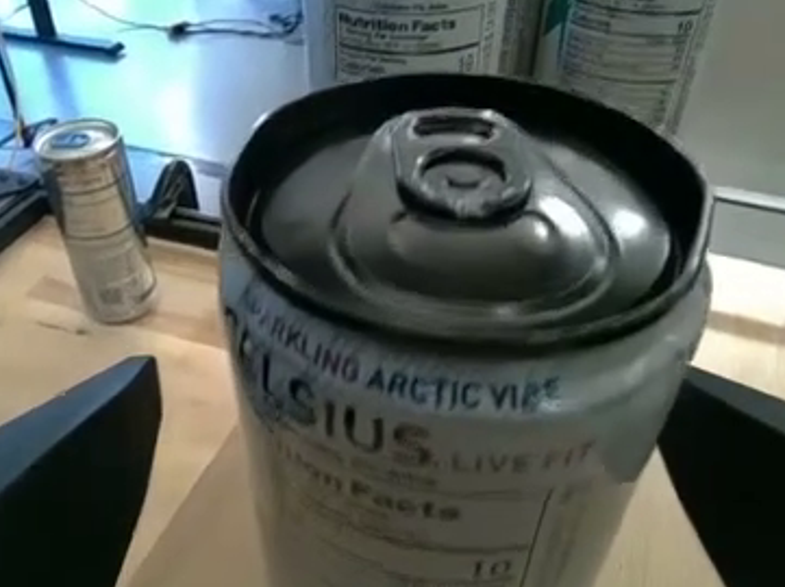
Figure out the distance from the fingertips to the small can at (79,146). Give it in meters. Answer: 0.381 meters
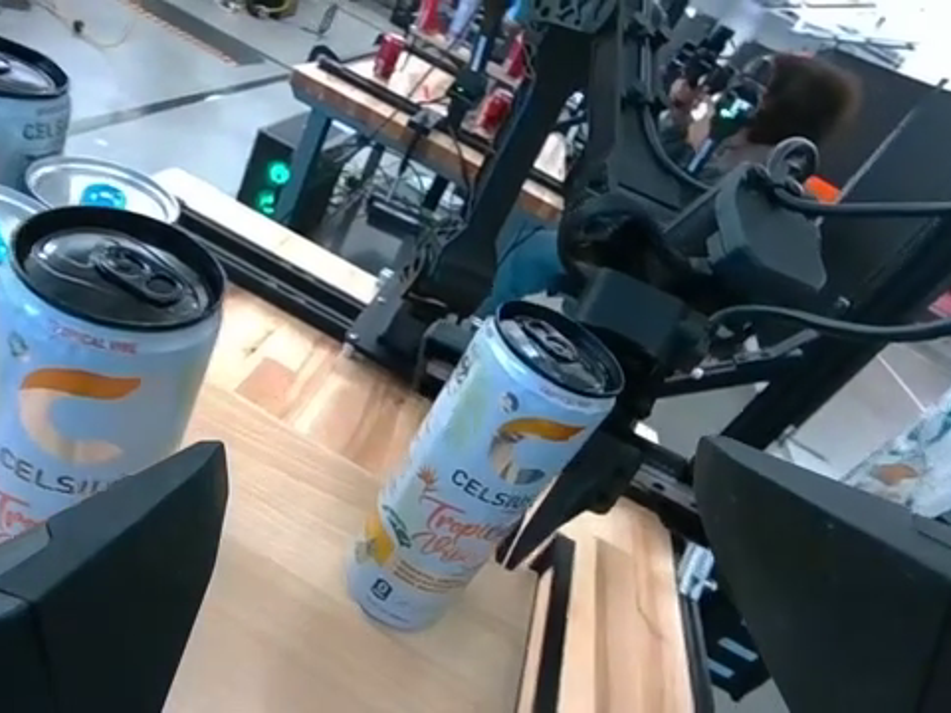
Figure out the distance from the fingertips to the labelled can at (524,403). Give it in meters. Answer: 0.126 meters
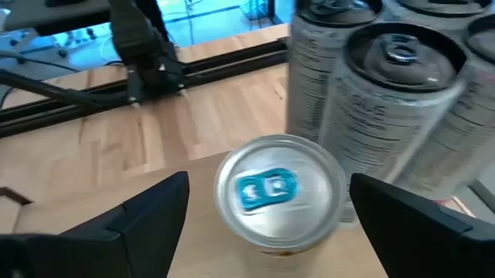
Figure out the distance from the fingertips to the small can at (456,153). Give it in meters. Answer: 0.114 meters
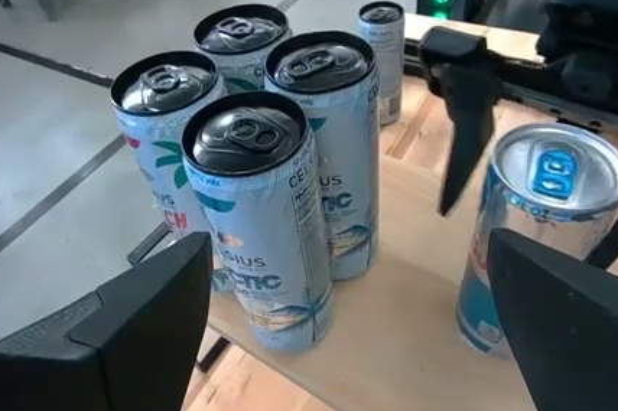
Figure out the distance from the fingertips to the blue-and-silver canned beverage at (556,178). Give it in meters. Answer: 0.123 meters
